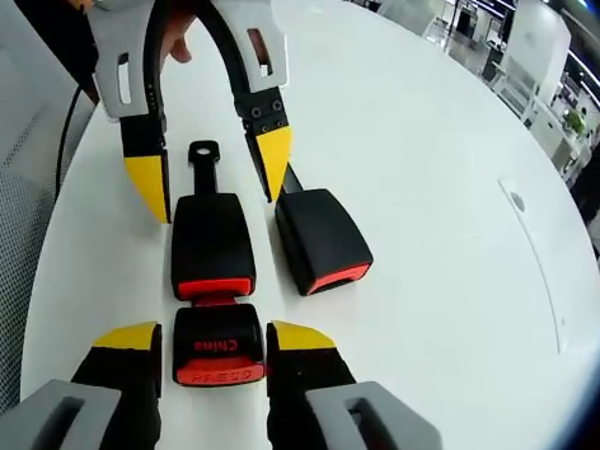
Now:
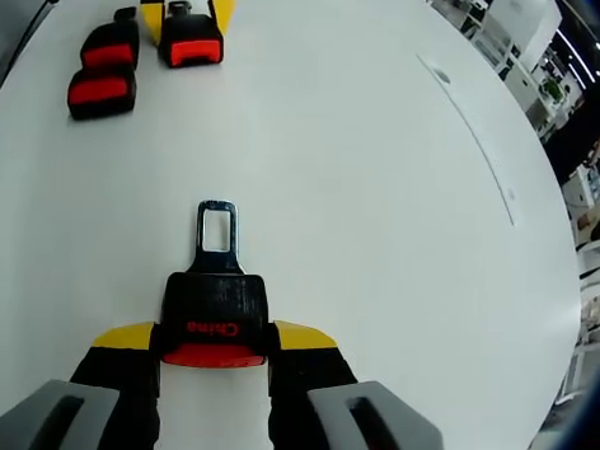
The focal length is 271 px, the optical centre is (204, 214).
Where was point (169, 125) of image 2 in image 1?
hidden
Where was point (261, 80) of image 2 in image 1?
[390, 295]
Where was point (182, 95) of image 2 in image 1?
hidden
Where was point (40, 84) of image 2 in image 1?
[103, 277]
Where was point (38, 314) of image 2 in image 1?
out of view
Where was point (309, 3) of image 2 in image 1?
[396, 118]
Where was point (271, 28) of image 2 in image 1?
[381, 183]
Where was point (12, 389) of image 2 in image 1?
out of view
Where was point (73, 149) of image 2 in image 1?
[183, 419]
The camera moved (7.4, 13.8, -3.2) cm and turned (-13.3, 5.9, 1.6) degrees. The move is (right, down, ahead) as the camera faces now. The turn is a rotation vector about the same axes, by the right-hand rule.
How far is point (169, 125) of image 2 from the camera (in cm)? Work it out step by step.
Match in image 1: hidden, so can't triangulate
Depth ≈ 19.2 cm
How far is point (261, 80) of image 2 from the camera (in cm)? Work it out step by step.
Match in image 1: (390, 295)
Lens distortion: too large to triangulate
Depth ≈ 22.0 cm
